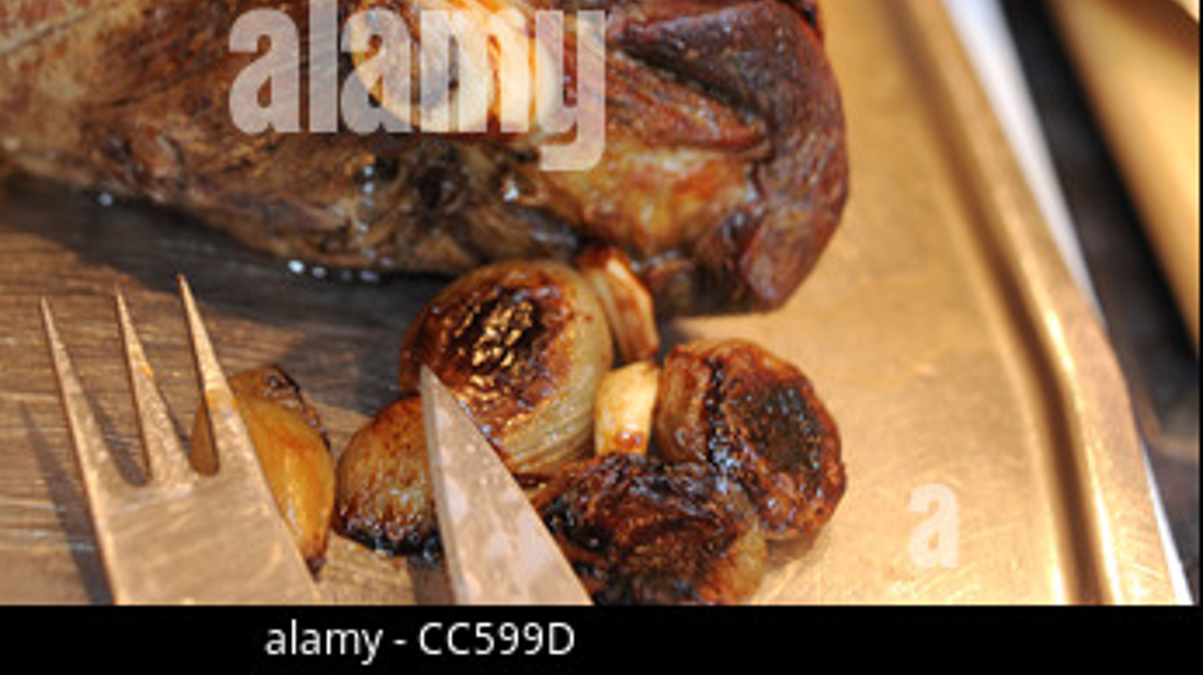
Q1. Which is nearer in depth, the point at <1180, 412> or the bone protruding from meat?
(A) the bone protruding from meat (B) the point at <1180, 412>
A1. A

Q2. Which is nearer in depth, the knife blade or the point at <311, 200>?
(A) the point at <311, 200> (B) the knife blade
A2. B

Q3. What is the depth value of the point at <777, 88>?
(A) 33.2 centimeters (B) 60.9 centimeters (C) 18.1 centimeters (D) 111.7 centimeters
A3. A

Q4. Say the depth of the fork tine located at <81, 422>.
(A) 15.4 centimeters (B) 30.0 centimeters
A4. B

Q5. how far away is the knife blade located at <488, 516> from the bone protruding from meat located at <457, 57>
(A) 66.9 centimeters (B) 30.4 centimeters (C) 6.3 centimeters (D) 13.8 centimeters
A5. C

